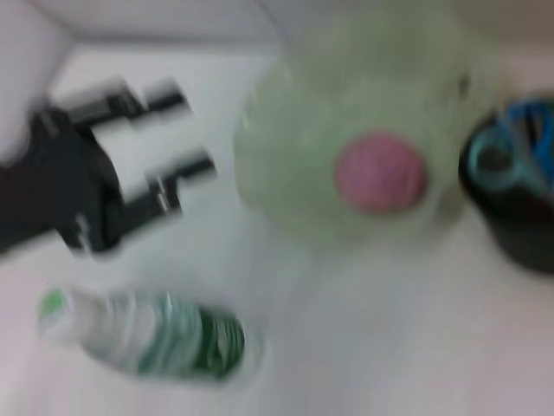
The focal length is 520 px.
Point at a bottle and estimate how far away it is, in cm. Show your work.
Position in the image: (143, 334)
Endpoints: (146, 376), (153, 296)
Size in the image = √((153 - 146)² + (376 - 296)²) = 80 px
Physical size ≈ 5.1 cm
Depth = focal length · physical size / size in the image = 520 · 5.1 / 80 = 33.1 cm
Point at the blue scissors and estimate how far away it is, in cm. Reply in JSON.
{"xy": [530, 169], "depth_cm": 28.0}
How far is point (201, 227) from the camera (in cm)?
50.5
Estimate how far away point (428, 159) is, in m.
0.41
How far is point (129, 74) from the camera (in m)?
0.68
